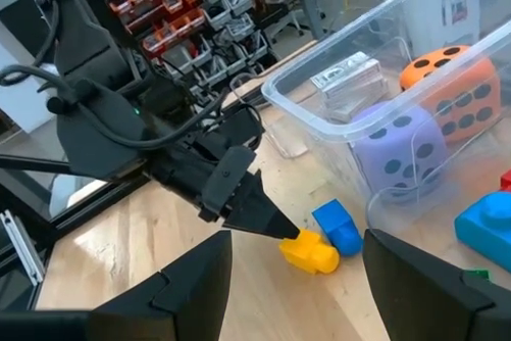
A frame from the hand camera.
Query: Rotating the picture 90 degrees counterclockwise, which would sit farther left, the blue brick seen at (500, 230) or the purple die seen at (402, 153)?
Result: the purple die
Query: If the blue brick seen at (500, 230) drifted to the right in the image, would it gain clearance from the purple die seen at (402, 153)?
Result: yes
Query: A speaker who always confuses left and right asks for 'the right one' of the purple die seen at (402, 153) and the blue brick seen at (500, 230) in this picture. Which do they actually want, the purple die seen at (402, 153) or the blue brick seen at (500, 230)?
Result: the purple die
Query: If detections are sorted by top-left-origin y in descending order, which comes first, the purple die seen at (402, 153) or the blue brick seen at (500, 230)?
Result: the blue brick
